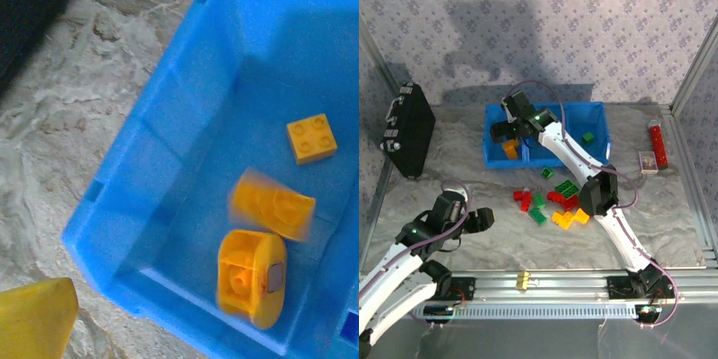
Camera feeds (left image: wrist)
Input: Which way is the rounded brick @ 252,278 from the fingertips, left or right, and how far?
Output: 2.2 centimetres to the right.
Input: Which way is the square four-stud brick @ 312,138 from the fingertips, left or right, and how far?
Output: 7.8 centimetres to the right.
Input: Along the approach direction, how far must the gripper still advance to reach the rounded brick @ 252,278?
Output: 6.8 centimetres.
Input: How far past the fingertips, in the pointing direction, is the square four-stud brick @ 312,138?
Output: 15.7 centimetres.
